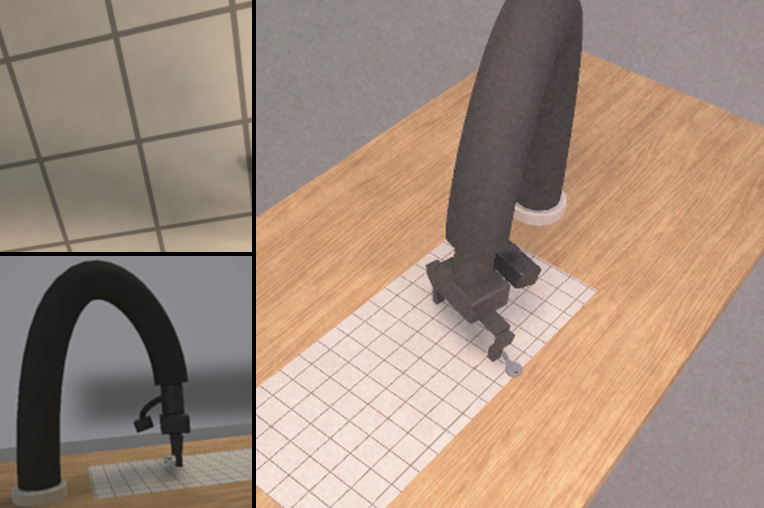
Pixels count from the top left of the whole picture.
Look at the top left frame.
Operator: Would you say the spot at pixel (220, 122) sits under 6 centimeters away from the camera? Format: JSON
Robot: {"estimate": false}
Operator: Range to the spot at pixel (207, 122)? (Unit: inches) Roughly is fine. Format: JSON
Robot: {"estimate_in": 3}
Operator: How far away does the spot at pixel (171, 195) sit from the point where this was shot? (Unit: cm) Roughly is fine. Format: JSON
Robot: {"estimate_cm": 9}
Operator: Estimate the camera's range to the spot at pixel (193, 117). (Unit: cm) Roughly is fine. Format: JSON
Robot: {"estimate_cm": 8}
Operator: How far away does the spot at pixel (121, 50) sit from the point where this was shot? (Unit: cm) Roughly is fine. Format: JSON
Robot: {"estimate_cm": 8}
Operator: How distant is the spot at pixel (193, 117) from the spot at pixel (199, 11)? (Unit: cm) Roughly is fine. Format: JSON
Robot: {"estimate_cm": 3}
